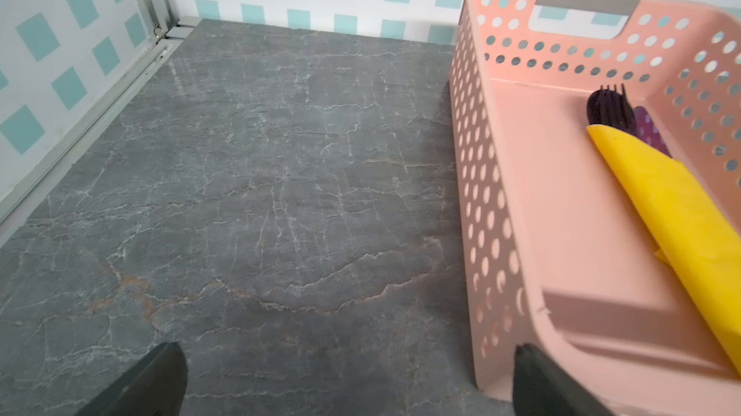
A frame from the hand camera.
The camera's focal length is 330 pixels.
Please estimate the fingertips' distance from the pink perforated tray at (574,289).
=> Around 0.170 meters
